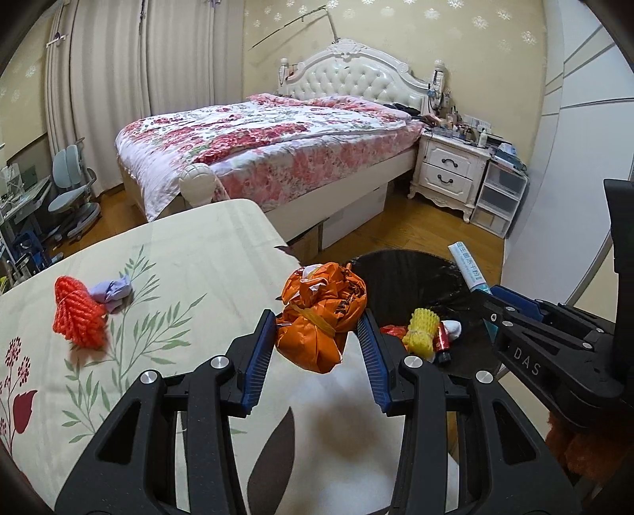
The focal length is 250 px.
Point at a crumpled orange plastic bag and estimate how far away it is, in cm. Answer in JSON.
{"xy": [321, 313], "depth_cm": 10.5}
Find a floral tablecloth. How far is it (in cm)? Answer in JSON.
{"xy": [190, 254], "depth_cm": 26.8}
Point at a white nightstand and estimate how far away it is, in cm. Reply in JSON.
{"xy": [448, 174], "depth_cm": 154.9}
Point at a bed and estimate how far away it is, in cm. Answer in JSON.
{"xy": [277, 139], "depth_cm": 74.7}
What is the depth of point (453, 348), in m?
0.34
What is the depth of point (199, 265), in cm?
25.5
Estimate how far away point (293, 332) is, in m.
0.10
